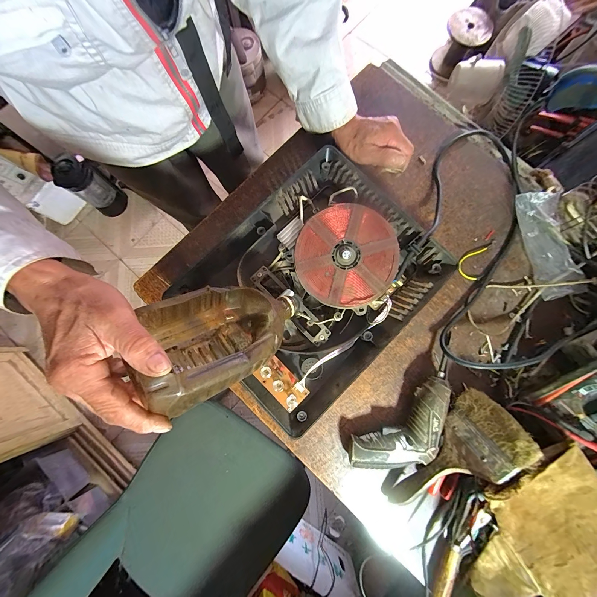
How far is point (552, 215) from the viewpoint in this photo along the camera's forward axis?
42.7 centimetres

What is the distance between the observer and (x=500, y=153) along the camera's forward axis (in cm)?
47.4

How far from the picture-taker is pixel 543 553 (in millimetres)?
295

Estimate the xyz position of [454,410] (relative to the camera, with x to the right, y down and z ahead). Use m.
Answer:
(0.228, 0.164, 0.376)

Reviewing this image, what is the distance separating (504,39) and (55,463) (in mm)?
2554

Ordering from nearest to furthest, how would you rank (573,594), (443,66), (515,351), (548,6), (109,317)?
1. (109,317)
2. (573,594)
3. (515,351)
4. (548,6)
5. (443,66)

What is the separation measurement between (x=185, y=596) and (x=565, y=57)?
95.79 inches

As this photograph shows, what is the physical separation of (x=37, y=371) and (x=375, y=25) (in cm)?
267.9

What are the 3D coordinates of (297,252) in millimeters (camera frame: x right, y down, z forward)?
(-2, -69, 385)

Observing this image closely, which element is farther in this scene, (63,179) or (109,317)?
(63,179)

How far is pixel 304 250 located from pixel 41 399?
140.5 centimetres

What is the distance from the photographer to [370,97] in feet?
1.59

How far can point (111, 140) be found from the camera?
1.314 ft

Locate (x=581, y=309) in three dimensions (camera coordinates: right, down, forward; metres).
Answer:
(0.459, 0.018, 0.418)

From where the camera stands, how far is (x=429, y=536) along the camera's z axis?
0.38 meters

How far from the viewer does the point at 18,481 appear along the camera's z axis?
39.63 inches

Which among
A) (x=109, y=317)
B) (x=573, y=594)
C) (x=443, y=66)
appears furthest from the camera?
(x=443, y=66)

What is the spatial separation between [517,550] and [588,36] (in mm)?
1784

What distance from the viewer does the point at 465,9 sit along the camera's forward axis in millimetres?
1257

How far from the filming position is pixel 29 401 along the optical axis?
41.70 inches

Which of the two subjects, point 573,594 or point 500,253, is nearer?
point 573,594

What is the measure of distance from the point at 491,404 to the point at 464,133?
0.47m

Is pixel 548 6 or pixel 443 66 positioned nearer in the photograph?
pixel 548 6
